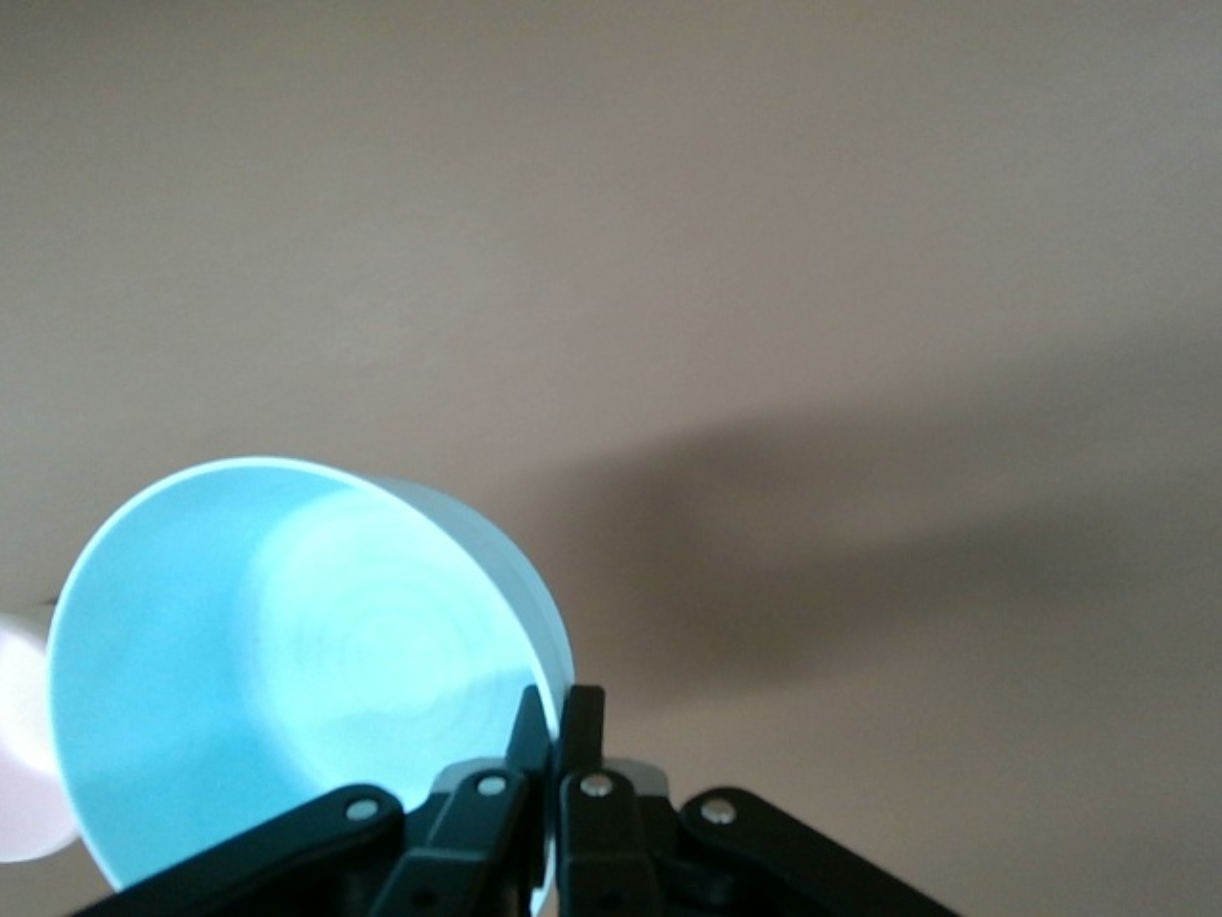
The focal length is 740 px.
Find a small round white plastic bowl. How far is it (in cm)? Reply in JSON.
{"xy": [281, 631], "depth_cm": 19.7}
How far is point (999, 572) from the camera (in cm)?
32.5
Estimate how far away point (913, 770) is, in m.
0.342
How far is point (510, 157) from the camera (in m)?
0.326
